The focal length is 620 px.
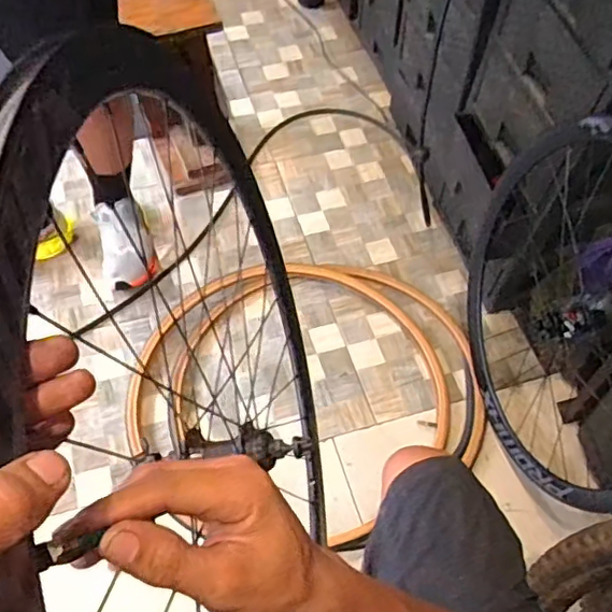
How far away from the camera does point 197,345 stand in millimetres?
1309

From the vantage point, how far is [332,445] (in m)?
1.218

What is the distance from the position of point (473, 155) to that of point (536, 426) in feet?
1.886

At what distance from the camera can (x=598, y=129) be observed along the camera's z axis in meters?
0.927

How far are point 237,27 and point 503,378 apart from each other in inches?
52.82

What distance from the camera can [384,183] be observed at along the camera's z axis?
166.0cm

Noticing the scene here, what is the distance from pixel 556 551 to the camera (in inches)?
30.85

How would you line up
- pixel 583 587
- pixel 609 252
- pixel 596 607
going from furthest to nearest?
pixel 609 252, pixel 596 607, pixel 583 587

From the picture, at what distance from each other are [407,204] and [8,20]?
0.961 metres

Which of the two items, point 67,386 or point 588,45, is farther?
point 588,45

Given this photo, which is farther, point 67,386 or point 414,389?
point 414,389

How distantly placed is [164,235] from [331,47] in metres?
0.871

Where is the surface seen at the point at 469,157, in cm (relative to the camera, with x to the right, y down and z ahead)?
(34.7, -30.4, 133.3)

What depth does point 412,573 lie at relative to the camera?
0.597 metres

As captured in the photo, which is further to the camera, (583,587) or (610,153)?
(610,153)

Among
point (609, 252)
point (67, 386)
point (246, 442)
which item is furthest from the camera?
point (609, 252)

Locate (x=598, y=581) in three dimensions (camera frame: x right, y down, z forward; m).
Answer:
(0.379, 0.356, 0.736)

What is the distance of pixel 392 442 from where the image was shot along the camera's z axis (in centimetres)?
121.4

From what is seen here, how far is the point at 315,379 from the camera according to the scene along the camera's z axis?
4.288ft

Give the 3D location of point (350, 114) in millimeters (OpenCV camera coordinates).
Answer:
(131, -526, 1825)

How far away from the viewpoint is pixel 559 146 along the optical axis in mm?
1025

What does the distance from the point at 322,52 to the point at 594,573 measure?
1.699m

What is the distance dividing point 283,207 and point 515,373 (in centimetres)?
69.5
